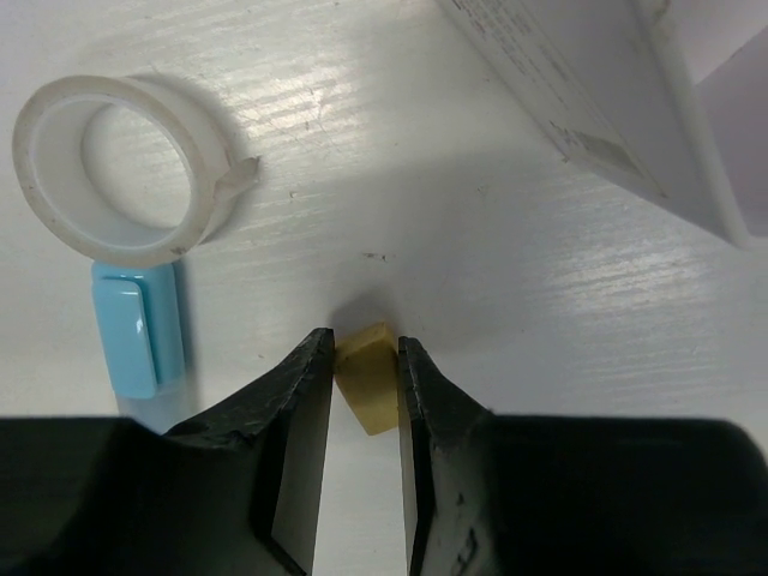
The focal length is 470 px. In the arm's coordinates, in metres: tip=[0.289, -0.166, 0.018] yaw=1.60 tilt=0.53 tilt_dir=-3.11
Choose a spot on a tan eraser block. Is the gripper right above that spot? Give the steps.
Tan eraser block: at (366, 354)
Going straight down, the gripper lands at: (364, 345)
Gap right in the image ≈ 0.000 m
Gap up in the image ≈ -0.001 m
Image right, in the arm's axes = (cos(yaw), sin(yaw)) = (cos(1.60), sin(1.60)) = (-0.029, 1.000)
Image up, in the arm's axes = (-sin(yaw), cos(yaw)) = (-1.000, -0.029)
Move = gap right * image right + gap up * image up = 0.000 * (-0.029, 1.000) + (-0.001) * (-1.000, -0.029) = (0.001, 0.000) m
Target = tip + move = (0.289, -0.166) + (0.001, 0.000) = (0.290, -0.166) m
Distance to move = sqrt(0.001^2 + 0.000^2) = 0.001 m
Lined up (within 0.02 m)? 0.001 < 0.02, so yes
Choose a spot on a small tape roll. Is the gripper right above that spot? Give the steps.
Small tape roll: at (60, 192)
Going straight down, the gripper lands at: (364, 345)
Gap right in the image ≈ -0.084 m
Gap up in the image ≈ 0.048 m
Image right, in the arm's axes = (cos(yaw), sin(yaw)) = (cos(1.60), sin(1.60)) = (-0.029, 1.000)
Image up, in the arm's axes = (-sin(yaw), cos(yaw)) = (-1.000, -0.029)
Move = gap right * image right + gap up * image up = -0.084 * (-0.029, 1.000) + 0.048 * (-1.000, -0.029) = (-0.046, -0.085) m
Target = tip + move = (0.289, -0.166) + (-0.046, -0.085) = (0.243, -0.251) m
Distance to move = sqrt((-0.046)^2 + (-0.085)^2) = 0.097 m
Lined up (within 0.02 m)? 0.097 >= 0.02, so no
